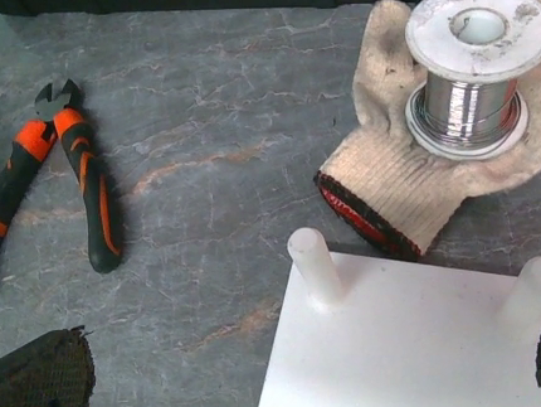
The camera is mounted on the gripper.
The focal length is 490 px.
- How distant is the work glove near [410, 180] from the white plate near [400, 387], in mm? Say it as you would aloud.
- Ninety-six millimetres.
- Give me the depth of the point at [171, 189]. I need it in mm. Say it as you would aloud.
- Two hundred ninety-one millimetres.
- Give me the difference in range between the point at [49, 27] and the white plate near [400, 387], the first being farther. I need it in mm. Say it as you would aloud.
- One hundred ninety-four millimetres.
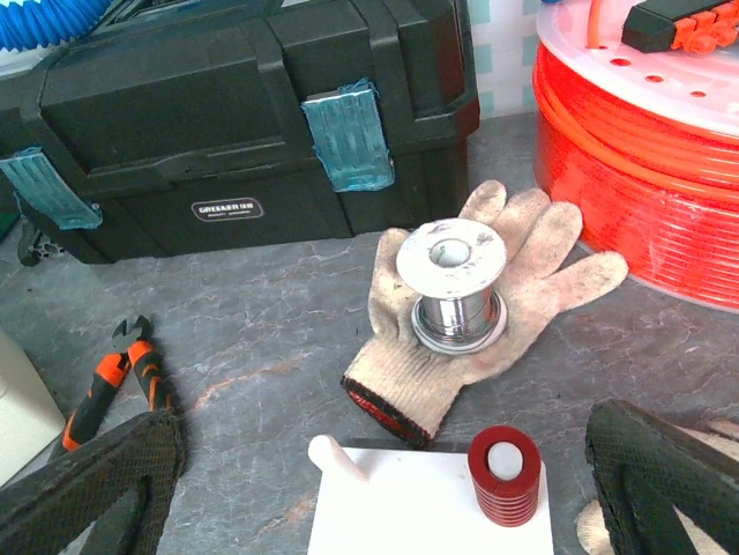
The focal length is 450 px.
- How distant is the work glove near [520, 249] from the point at [84, 391], in mm? Say it as you would aloud.
- Three hundred fifty-six millimetres.
- Give me the depth of the white base plate near [404, 509]. I need it in mm. Say it as you would aloud.
- Two hundred twenty-nine millimetres.
- Give me the difference in range between the point at [23, 116] and the silver spool near [449, 283], the first being farther. I need it in mm. Say it as you would aloud.
- Fifty-five millimetres.
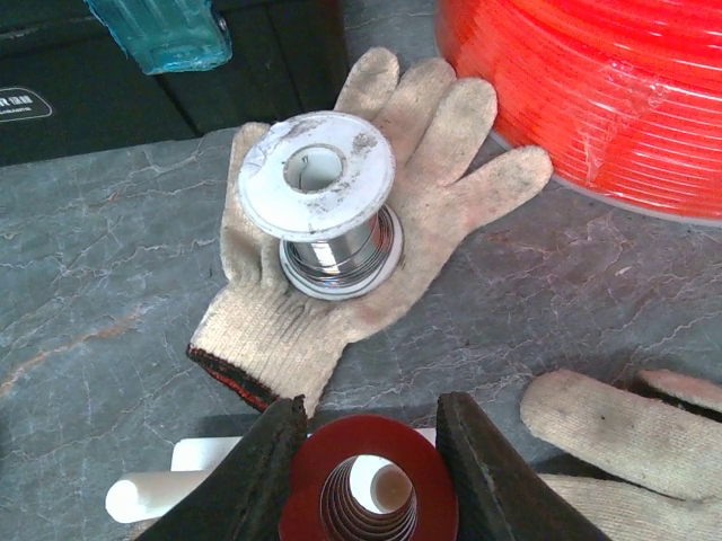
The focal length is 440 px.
- How distant is the point at [60, 446] from the work glove near [282, 316], in mm? Say it as you would aloud.
- One hundred twenty-eight millimetres.
- Give me the depth of the work glove near [282, 316]. I need it in mm. Say it as you would aloud.
- Two hundred six millimetres.
- Give me the difference in range between the point at [91, 436] and the point at [653, 454], the first being farther. I need it in mm. Say it as you would aloud.
- Sixty-one millimetres.
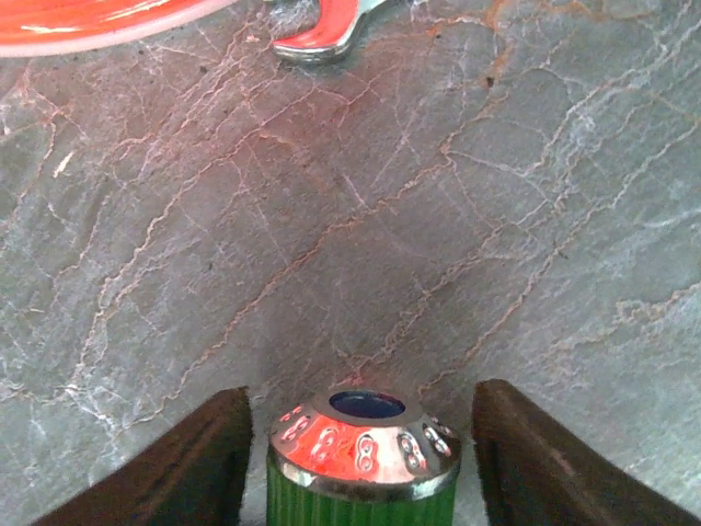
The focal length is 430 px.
- How distant is the point at [240, 68] from the green chrome-capped fitting near [364, 448], in mm? Say it as you would aloud.
- One hundred one millimetres.
- Give me the depth of the point at [240, 68]. I need it in mm. Say it as you would aloud.
- One hundred seventeen millimetres.
- Give me the difference in range between the point at [54, 171] and the point at [612, 503], the first being farther. I need it in mm. Say it as you would aloud.
- Seventy-one millimetres.
